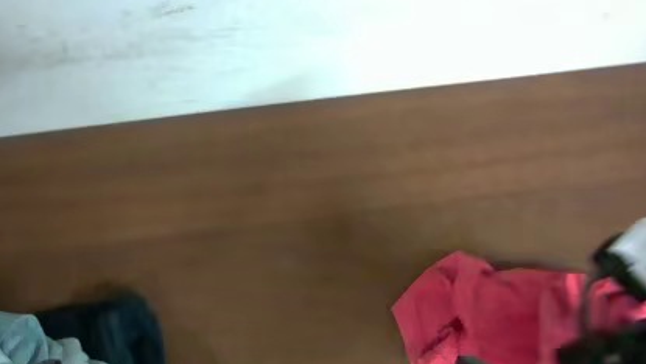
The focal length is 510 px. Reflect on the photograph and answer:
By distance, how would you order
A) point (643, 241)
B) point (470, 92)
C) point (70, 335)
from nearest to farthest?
point (643, 241) < point (70, 335) < point (470, 92)

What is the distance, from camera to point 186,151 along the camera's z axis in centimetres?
58.1

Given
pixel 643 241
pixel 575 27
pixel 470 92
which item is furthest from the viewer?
pixel 470 92

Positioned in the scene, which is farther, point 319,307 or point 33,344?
point 319,307

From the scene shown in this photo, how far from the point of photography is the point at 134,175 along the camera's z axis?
563 millimetres

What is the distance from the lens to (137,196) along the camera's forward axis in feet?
1.811

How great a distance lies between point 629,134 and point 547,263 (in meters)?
0.204

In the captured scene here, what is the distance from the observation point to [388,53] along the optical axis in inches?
22.78

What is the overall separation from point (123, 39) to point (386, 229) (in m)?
0.335

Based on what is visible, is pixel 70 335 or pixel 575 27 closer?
pixel 70 335

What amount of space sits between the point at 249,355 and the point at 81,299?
0.610 feet

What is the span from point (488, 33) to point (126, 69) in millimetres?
390

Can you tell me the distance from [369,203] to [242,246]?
0.150 m

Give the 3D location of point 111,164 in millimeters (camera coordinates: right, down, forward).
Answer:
(-247, -21, 566)

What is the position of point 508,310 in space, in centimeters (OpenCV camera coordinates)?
(17.8, 12.6, 51.0)

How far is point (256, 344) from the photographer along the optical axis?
1.630 feet

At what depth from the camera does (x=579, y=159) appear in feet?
2.040

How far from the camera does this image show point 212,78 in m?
0.555

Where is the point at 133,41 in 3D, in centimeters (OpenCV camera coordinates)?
(-18.6, -13.8, 48.1)

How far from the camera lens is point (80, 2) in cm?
42.8

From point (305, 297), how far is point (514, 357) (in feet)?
0.673

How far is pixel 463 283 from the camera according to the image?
1.715 feet

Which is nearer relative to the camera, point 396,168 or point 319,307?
point 319,307
